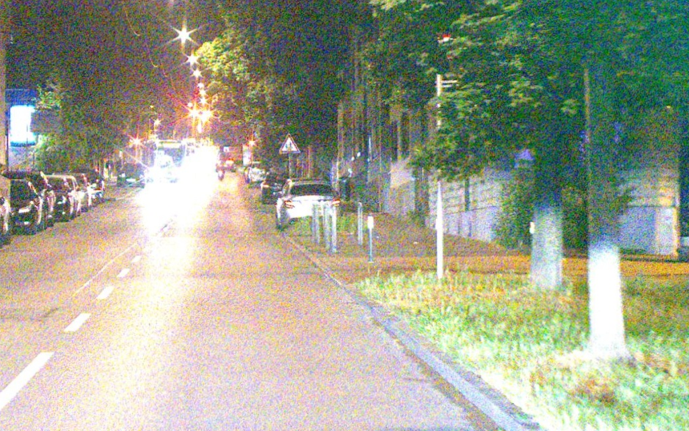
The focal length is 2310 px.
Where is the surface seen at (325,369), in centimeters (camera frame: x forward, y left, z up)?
(1835, 15, -122)

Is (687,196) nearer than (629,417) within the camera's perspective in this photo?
No

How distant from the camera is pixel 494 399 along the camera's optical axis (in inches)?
592

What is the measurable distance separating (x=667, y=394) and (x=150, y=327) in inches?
391

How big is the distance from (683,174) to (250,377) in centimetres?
3330

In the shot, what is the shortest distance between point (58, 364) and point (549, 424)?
667cm

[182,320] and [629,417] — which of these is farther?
[182,320]

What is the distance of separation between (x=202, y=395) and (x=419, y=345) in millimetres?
5223

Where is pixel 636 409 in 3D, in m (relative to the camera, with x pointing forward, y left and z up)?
(14.19, -1.79, -1.18)

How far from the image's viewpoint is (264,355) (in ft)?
65.2

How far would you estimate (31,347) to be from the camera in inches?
810

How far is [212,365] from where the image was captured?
1883cm

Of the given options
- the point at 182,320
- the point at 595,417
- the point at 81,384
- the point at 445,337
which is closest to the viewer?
the point at 595,417

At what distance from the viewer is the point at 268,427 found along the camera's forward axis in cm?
1406

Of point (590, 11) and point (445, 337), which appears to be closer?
point (590, 11)

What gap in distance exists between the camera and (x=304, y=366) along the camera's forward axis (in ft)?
61.7

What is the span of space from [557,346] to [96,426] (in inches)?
213

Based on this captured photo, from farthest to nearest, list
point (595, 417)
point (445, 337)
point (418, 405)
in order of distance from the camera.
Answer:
point (445, 337) > point (418, 405) > point (595, 417)

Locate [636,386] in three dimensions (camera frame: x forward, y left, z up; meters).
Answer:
(15.35, -1.94, -1.12)

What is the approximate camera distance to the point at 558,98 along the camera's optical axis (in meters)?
25.2

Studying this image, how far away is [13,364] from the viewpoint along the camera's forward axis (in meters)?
18.9

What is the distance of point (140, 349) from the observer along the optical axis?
67.3 ft

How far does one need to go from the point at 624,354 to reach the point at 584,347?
1.77 m
